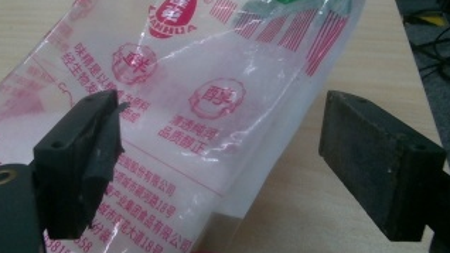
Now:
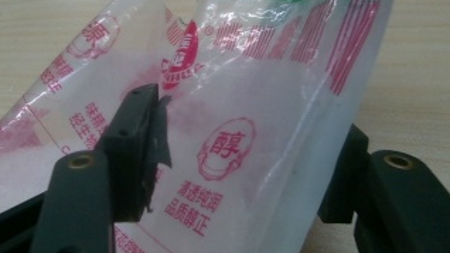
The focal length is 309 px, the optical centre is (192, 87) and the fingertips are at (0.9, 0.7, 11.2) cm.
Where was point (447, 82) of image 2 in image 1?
[374, 80]
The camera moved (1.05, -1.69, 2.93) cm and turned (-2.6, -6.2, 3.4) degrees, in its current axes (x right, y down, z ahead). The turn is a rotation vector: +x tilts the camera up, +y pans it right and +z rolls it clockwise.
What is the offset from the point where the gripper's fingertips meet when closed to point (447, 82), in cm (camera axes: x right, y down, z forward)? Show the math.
Same point in image 1: (374, 80)
Lens distortion: small
Corrected for the turn = (374, 80) rotated by (2.6, 6.2, -3.4) degrees = (422, 52)
Shift in y = 52 - 82 = -30 px
Pixels from centre = 52 - 87 = -35 px
Depth = (focal length · move down - pixels from centre · move ahead) / shift = (309 · (-1.69) - (-35) · 2.93) / (-30) = (-522.21 - (-102.55)) / (-30) = -419.66 / (-30) = 14.0 cm
Right of the camera = (x - centre x) · depth / focal length = (447 - 192) · 14.0 / 309 = 11.6 cm
Down from the camera = (y - centre y) · depth / focal length = (82 - 87) · 14.0 / 309 = -0.2 cm
Offset = (right, down, depth) - fingertips = (11.6, -0.2, 14.0) - (0.9, 0.7, 11.2) = (10.7, -0.9, 2.8) cm
If I closed now, would that point be between the fingertips? no
